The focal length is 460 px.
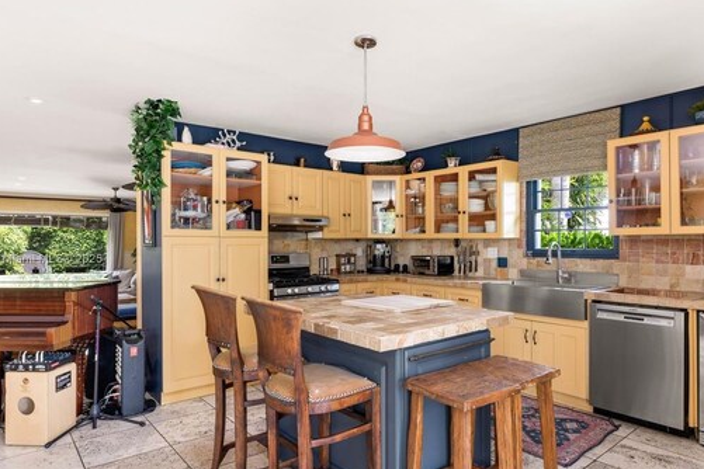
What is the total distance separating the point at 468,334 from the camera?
2.20 meters

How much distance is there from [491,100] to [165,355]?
3418 mm

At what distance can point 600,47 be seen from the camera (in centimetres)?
277

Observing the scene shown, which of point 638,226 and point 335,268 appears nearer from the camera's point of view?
point 638,226

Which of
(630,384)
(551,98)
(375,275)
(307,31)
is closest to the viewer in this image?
(307,31)

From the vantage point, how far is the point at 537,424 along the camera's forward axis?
3.17 meters

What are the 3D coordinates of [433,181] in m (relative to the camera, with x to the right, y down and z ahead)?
(0.92, -0.58, 5.16)

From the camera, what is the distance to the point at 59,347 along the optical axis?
129 inches

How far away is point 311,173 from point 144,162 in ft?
5.47

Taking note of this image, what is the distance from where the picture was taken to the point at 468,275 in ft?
16.2

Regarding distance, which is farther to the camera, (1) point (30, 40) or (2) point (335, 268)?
(2) point (335, 268)

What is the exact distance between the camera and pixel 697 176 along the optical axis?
326 cm

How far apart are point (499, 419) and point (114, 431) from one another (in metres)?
2.79

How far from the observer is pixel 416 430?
1.82m

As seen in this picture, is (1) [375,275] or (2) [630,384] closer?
(2) [630,384]

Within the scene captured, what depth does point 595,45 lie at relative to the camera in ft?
9.04

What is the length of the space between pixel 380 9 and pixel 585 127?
102 inches

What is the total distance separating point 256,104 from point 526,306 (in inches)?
111

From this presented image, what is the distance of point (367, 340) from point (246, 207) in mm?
2912

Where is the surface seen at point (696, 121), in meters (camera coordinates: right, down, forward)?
(2.54, -0.83, 3.32)

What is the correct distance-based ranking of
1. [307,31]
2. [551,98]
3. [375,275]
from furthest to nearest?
[375,275]
[551,98]
[307,31]

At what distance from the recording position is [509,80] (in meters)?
3.36

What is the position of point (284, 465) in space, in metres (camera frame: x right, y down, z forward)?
(-0.33, 1.15, 2.25)
